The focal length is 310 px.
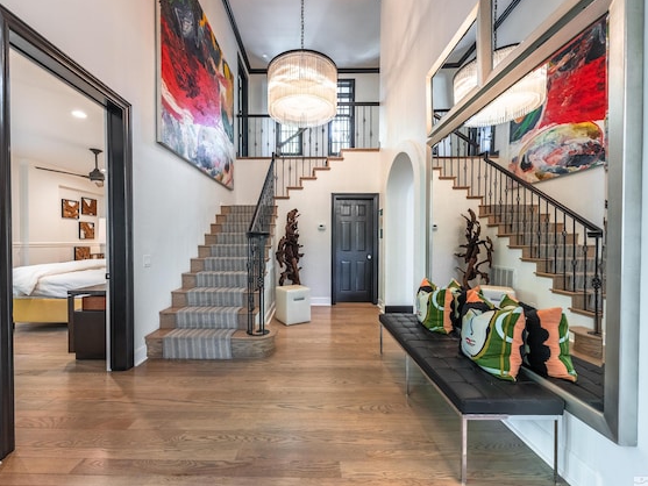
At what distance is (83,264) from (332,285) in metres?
4.49

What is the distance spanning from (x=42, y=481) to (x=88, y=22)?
10.2 feet

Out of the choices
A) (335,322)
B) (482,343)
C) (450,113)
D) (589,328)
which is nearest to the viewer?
(589,328)

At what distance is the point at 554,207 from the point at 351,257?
4.46 m

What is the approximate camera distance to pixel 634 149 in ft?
4.31

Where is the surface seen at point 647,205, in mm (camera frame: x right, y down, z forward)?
(1272, -149, 1307)

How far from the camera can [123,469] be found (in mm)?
1678

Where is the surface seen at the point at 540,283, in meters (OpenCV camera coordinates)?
(1.37, 0.26, 2.07)

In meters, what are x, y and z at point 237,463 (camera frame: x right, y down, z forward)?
(-0.49, 1.25, 1.75)

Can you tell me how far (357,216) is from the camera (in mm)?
6240

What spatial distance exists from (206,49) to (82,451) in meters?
5.05

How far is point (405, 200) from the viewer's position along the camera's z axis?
5.37 meters

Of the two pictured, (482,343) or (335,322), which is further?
(335,322)

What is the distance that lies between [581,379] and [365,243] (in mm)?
4671

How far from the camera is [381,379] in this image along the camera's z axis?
2.83m

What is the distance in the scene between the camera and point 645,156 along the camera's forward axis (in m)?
1.31

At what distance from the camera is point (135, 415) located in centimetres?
219

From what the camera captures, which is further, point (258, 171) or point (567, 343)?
point (258, 171)

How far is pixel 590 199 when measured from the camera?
1.59 m

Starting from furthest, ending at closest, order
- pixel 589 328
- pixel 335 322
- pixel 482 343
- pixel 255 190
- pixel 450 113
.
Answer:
pixel 255 190 > pixel 335 322 > pixel 450 113 > pixel 482 343 > pixel 589 328

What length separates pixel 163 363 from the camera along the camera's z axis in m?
3.12

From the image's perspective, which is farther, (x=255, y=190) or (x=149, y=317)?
(x=255, y=190)

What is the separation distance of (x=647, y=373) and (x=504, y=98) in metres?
1.94
